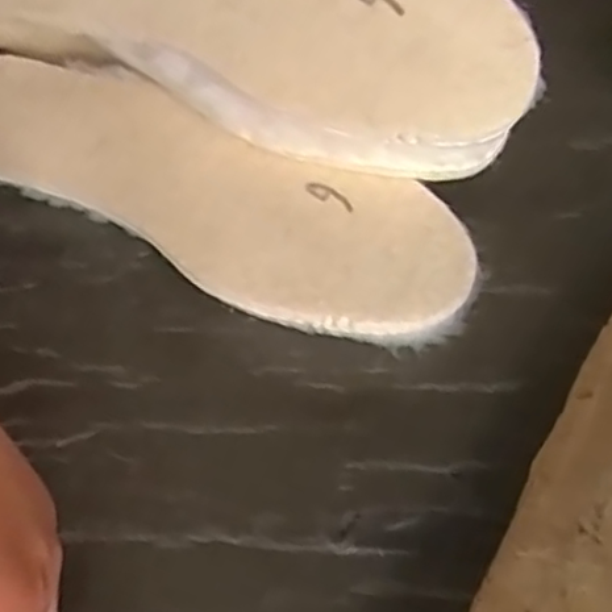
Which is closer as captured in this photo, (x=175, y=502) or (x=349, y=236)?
(x=175, y=502)

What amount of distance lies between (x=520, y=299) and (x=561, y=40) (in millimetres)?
178

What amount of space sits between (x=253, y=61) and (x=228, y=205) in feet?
0.20

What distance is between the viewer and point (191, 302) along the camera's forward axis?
349mm

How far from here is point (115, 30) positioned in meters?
0.37

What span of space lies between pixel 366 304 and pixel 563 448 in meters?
0.10

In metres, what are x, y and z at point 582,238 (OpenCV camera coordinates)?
(0.123, -0.030, 0.362)

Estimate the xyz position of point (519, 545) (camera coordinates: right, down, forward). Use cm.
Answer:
(5.9, 6.6, 22.4)

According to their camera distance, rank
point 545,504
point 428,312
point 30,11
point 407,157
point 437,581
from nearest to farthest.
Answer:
1. point 545,504
2. point 437,581
3. point 428,312
4. point 407,157
5. point 30,11

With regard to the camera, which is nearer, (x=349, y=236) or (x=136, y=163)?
(x=349, y=236)

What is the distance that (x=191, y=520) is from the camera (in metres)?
0.29

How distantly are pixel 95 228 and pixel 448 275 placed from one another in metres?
0.17

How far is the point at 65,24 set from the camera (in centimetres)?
38.2

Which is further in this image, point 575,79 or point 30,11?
point 575,79

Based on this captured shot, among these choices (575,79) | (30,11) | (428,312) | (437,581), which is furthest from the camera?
(575,79)

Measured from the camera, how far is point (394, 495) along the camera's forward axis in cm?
29.0

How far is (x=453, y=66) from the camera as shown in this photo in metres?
0.32

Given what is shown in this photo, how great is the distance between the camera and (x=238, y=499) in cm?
29.0

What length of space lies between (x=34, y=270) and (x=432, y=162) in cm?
17.9

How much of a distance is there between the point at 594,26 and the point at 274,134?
0.21m

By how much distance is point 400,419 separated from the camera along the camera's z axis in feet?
1.01

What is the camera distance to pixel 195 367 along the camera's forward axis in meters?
0.33

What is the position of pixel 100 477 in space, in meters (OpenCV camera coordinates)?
(-0.074, 0.062, 0.301)
